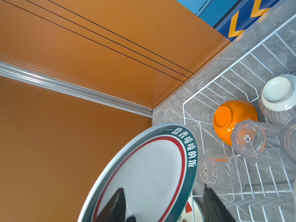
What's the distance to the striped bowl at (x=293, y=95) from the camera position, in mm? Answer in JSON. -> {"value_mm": 248}
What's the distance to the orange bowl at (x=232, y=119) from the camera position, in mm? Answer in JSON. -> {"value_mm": 348}
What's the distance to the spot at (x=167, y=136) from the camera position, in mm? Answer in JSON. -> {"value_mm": 201}
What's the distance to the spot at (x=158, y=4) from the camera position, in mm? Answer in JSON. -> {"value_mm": 460}
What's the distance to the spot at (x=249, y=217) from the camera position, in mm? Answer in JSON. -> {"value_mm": 338}
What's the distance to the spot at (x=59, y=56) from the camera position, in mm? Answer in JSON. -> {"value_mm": 684}
